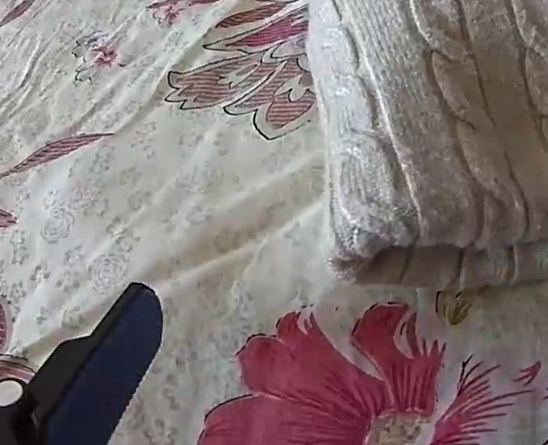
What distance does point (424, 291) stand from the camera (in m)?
0.123

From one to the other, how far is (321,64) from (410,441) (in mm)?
97

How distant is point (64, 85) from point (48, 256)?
9.4 centimetres

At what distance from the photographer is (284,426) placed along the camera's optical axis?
11.2 cm

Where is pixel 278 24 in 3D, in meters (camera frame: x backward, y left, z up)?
(-0.197, 0.000, 0.083)

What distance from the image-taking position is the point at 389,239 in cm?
9.8

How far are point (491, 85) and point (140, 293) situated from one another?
0.319ft

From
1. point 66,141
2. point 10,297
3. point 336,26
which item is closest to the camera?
point 336,26

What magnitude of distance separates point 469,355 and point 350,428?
3.3cm

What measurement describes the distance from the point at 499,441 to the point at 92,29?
0.805 ft

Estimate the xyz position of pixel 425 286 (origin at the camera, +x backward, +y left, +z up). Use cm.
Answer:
(-12.0, -3.8, -1.7)

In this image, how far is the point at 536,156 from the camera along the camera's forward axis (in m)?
0.104

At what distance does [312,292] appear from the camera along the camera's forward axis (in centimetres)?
12.8

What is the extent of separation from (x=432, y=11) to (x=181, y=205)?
90 mm

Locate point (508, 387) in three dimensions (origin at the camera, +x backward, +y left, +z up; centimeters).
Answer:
(-10.4, -5.3, -4.1)

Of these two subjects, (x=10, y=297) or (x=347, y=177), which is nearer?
(x=347, y=177)

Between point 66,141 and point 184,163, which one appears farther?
point 66,141

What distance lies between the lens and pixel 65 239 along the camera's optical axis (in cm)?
15.2

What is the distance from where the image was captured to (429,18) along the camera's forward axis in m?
0.109

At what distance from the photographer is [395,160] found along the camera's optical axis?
100mm

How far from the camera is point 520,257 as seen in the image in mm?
111

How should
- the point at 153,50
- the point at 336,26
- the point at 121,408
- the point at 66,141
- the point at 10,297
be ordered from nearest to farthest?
the point at 121,408 → the point at 336,26 → the point at 10,297 → the point at 66,141 → the point at 153,50
